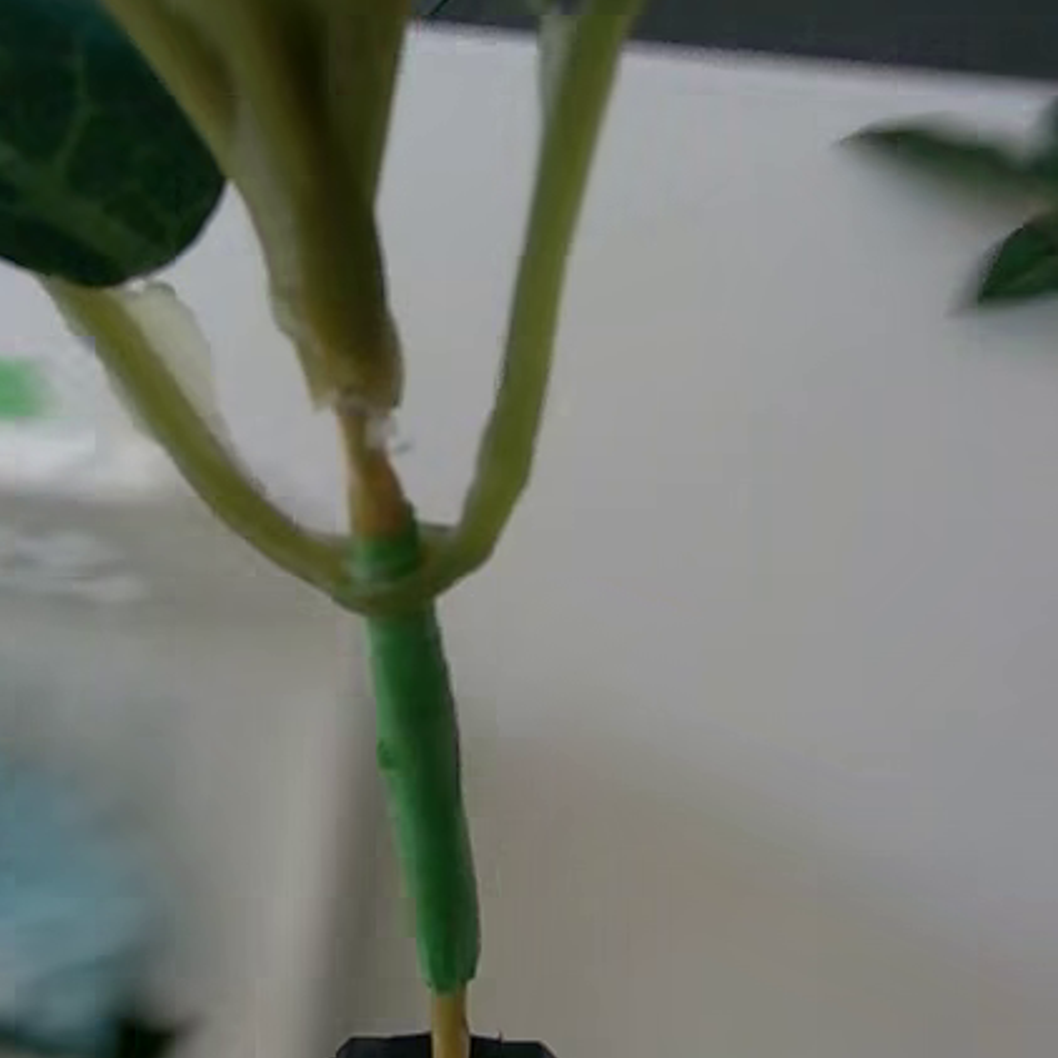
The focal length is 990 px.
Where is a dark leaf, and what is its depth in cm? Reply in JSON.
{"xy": [1019, 279], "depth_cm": 36.1}
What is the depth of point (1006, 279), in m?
0.362
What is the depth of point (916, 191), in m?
0.379
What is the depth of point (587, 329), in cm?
37.5
